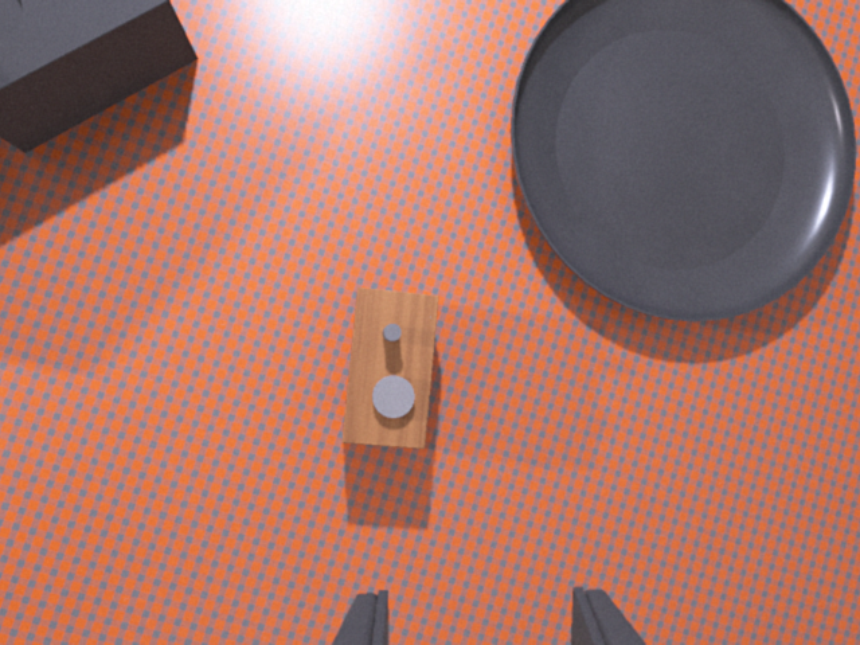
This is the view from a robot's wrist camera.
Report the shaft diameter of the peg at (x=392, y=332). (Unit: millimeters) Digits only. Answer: 9
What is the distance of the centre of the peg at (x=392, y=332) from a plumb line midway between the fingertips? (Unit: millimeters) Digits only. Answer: 75
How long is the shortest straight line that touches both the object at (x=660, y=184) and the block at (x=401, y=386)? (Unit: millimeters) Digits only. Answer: 77
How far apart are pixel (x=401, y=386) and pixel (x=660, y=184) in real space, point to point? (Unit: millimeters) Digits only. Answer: 224
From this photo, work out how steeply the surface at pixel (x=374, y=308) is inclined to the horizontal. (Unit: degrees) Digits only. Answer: 0
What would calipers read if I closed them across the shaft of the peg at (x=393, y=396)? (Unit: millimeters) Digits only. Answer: 23
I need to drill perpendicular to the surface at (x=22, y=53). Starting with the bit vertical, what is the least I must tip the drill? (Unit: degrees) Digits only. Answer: 0
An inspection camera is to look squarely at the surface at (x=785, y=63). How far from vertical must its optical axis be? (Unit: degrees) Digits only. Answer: 23
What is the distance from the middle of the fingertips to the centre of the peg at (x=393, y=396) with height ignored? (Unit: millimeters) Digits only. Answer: 40
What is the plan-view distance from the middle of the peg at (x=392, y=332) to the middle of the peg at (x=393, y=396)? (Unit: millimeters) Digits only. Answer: 35
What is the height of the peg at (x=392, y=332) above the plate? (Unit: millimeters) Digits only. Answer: 16
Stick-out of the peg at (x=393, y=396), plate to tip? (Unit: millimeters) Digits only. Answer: 6
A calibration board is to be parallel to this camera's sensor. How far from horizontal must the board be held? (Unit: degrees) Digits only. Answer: 8
